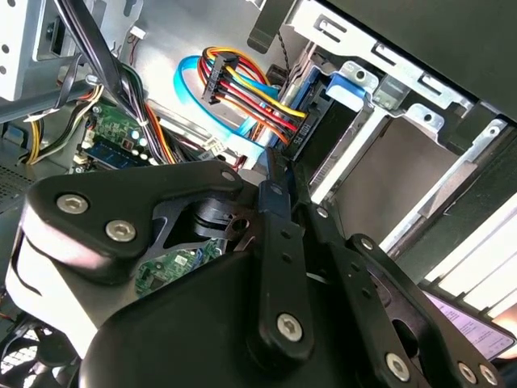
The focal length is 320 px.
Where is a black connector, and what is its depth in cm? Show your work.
Position in the image: (224, 60)
Opposite edges: (209, 103), (229, 53)
Span in pixels = √((229 - 209)² + (103 - 53)²) = 54 px
Actual span ≈ 2.6 cm
Distance from the camera = focal length · actual span / span in pixels = 320 · 2.6 / 54 = 15.4 cm
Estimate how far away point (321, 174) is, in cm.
16.4
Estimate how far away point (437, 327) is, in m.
0.09
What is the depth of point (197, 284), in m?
0.07
